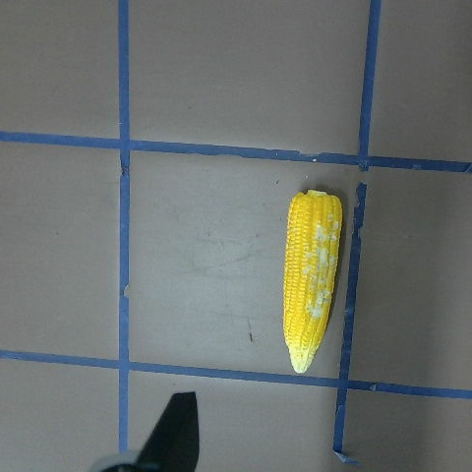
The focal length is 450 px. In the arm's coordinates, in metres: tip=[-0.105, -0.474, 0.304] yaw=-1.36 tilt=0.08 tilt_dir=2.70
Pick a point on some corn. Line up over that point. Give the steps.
Corn: pixel (313, 228)
Going straight down, the gripper lands at: (325, 250)
Offset right in the picture ≈ -0.011 m
Offset up in the picture ≈ 0.021 m
Picture right, in the arm's axes = (cos(yaw), sin(yaw)) = (cos(-1.36), sin(-1.36)) = (0.209, -0.978)
Picture up, in the arm's axes = (-sin(yaw), cos(yaw)) = (0.978, 0.209)
Move = offset right × picture right + offset up × picture up = -0.011 × (0.209, -0.978) + 0.021 × (0.978, 0.209) = (0.018, 0.015) m
Goal = tip + move = (-0.105, -0.474) + (0.018, 0.015) = (-0.087, -0.459) m
Distance to move = √(0.018² + 0.015²) = 0.023 m
Lined up to begin with (within 0.02 m)? 0.023 ≥ 0.02, so no
